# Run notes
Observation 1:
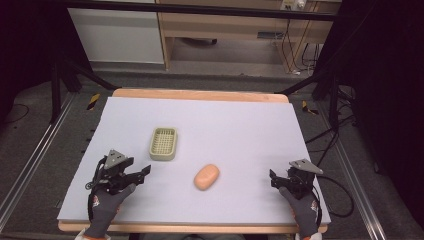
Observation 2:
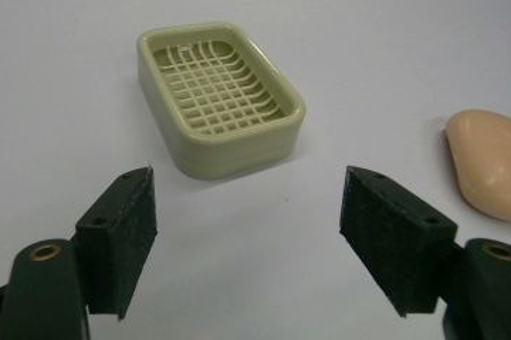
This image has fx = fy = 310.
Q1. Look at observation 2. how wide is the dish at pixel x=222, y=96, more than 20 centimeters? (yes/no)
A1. No.

